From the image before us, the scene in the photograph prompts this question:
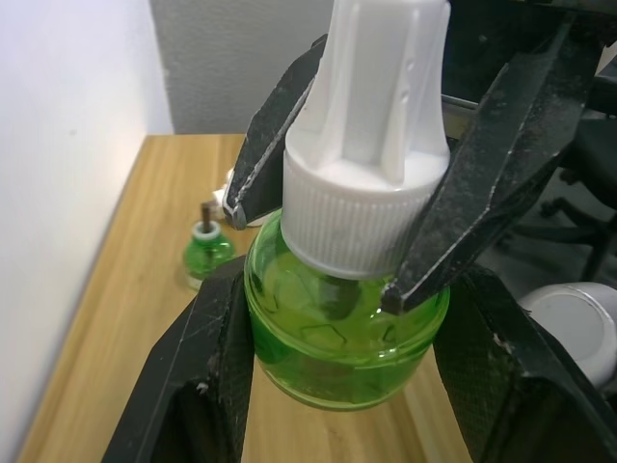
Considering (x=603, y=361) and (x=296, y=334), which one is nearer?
(x=296, y=334)

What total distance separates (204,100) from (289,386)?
2.177 ft

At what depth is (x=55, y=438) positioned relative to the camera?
22.2 centimetres

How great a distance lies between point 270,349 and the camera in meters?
0.073

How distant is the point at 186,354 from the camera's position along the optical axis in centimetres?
6.1

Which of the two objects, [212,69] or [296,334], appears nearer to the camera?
[296,334]

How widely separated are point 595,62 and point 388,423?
22.8 centimetres

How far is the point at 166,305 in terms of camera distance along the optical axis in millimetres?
299

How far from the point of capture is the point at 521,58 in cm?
7.6

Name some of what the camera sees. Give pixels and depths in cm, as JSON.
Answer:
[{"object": "bare-neck bottle", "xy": [207, 255], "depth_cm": 29.4}, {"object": "capped bottle", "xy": [347, 290], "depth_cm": 6.3}]

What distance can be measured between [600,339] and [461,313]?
0.974 ft

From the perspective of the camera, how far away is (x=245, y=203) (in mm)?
71

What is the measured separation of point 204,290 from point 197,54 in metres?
0.633

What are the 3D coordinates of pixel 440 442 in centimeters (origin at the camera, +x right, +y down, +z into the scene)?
(8.5, 13.2, 23.5)

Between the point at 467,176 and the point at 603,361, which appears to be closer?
the point at 467,176

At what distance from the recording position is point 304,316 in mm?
65

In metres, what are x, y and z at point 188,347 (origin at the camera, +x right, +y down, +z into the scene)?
(-0.019, 0.019, 0.061)

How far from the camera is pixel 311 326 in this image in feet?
0.214
